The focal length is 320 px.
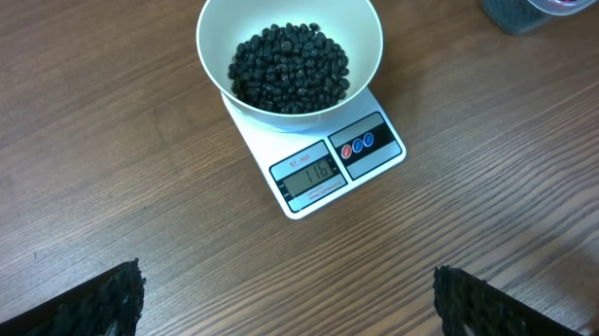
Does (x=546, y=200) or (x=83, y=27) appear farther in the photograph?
(x=83, y=27)

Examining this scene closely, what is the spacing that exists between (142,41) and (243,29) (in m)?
0.14

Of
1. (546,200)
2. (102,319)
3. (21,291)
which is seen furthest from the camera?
(546,200)

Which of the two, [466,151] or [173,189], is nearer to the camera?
[173,189]

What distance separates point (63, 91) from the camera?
1.191 ft

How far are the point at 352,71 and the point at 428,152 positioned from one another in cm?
13.1

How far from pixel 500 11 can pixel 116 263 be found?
0.54m

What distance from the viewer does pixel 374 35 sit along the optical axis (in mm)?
294

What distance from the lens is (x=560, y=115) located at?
0.39 metres

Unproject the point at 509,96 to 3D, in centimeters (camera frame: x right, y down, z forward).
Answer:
(26.3, -9.0, 39.5)

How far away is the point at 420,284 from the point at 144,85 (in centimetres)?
38.1

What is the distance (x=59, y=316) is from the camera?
0.06m

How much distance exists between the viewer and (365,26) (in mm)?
308

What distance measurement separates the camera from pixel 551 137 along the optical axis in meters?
0.38

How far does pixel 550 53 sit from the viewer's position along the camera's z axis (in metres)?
0.42

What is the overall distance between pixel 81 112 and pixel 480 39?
506 mm

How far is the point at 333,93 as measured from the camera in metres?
0.32

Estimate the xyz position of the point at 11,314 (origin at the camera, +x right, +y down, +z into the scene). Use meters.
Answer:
(-0.275, 0.140, 0.296)

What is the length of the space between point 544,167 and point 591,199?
62 mm

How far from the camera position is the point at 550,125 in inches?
15.24

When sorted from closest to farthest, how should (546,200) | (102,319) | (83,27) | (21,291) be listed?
(102,319) → (21,291) → (546,200) → (83,27)

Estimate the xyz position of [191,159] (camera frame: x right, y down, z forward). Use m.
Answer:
(-0.120, -0.009, 0.349)
